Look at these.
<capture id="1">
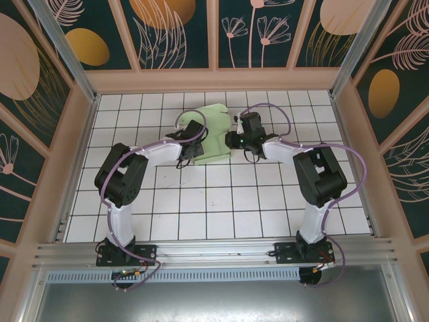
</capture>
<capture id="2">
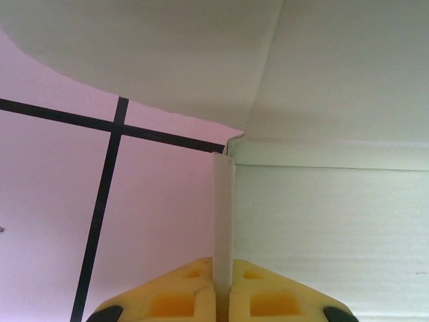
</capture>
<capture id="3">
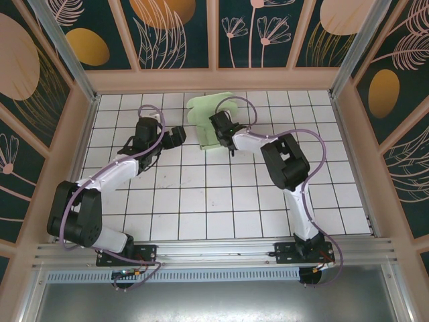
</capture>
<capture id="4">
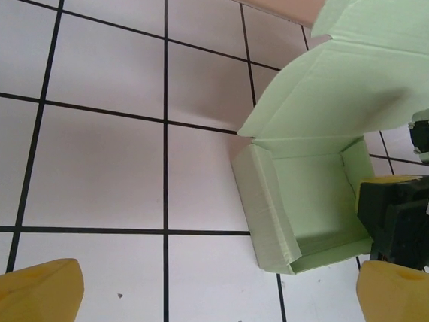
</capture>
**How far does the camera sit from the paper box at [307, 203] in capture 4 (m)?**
About 0.302 metres.

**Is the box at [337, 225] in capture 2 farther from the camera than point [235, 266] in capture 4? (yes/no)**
No.

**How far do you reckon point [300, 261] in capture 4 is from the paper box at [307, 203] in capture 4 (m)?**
About 0.071 metres.

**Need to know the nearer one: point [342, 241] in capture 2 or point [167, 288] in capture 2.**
Point [167, 288] in capture 2.

